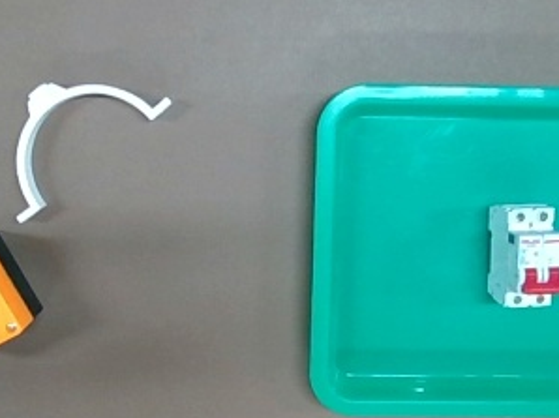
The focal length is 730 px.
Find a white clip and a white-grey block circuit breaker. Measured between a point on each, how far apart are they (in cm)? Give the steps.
White clip: pixel (47, 96), depth ≈ 55.2 cm
White-grey block circuit breaker: pixel (528, 268), depth ≈ 52.6 cm
Gap across the image ≈ 37.9 cm
Depth gap = 55.2 - 52.6 = 2.6 cm
Straight-line distance = √(gap across the image² + depth gap²) = √(37.9² + 2.6²) = 38.0 cm
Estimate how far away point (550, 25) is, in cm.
55.6
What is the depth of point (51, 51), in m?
0.557
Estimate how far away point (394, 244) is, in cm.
59.0
